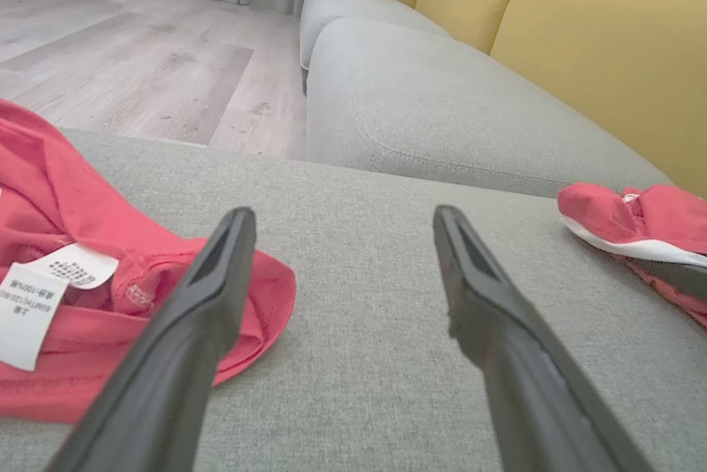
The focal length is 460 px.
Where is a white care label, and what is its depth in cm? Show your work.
Pixel: (24, 305)
Edge pixels: (0, 360), (36, 271)
Apparent span = √((36 − 0)² + (360 − 271)²) = 96 px
Real span ≈ 3.2 cm
Distance from the camera = focal length × real span / apparent span = 460 × 3.2 / 96 = 15.3 cm
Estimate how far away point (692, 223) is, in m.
0.337
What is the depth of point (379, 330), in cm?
23.3
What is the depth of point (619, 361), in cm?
25.0
